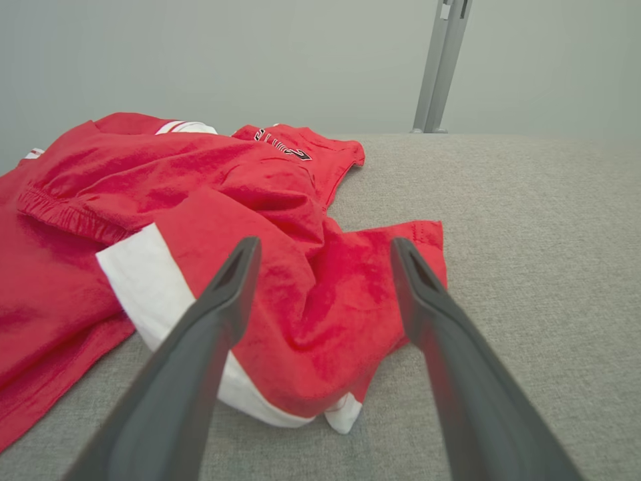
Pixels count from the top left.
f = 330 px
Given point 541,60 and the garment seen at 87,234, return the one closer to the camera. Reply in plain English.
The garment seen at 87,234 is the nearer one.

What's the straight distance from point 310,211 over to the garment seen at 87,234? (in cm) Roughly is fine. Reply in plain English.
About 14 cm apart.

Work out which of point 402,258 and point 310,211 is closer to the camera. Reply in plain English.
That would be point 402,258.

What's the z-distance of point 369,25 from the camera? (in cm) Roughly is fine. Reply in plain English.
That's 61 cm.

